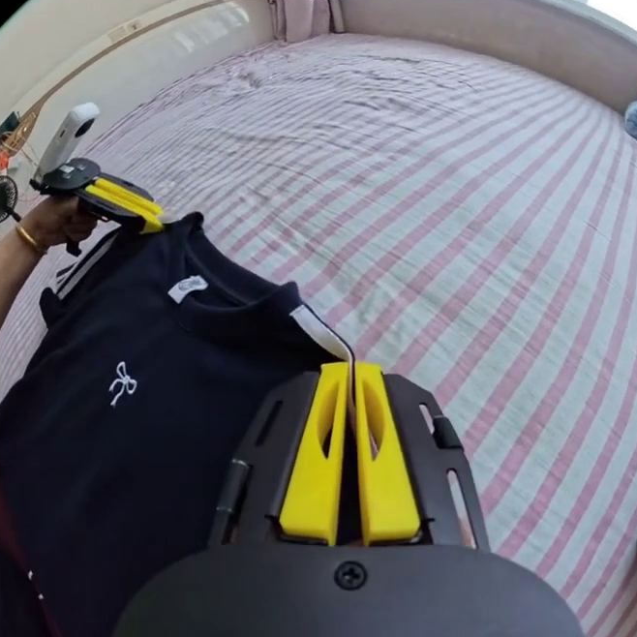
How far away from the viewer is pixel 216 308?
0.768ft

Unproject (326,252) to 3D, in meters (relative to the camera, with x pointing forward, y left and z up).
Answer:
(0.257, -0.007, 0.063)

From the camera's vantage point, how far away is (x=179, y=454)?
0.185 m

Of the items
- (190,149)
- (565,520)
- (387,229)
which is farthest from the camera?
(190,149)

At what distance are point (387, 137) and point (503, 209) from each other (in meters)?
0.202

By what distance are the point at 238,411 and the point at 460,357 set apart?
170 mm

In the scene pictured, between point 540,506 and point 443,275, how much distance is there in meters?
0.199

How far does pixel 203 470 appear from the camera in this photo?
0.175 metres

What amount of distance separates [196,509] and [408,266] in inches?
10.41

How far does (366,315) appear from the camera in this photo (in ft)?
0.710

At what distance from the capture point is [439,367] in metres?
0.182

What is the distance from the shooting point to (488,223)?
0.239 meters

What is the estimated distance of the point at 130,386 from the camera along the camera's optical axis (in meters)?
0.226

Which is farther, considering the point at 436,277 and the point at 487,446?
the point at 436,277

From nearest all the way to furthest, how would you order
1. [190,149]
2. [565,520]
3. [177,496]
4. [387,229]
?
[565,520], [177,496], [387,229], [190,149]

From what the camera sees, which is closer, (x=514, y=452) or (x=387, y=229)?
(x=514, y=452)

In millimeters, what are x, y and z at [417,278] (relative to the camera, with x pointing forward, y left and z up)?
(223, -84, 36)

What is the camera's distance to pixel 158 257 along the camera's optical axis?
11.98 inches

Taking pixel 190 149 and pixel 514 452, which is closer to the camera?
pixel 514 452

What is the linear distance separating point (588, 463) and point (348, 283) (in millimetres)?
248

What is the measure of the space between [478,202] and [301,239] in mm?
195

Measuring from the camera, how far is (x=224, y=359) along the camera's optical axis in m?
0.212

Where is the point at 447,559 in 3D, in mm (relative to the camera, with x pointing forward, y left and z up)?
(36, -25, -47)
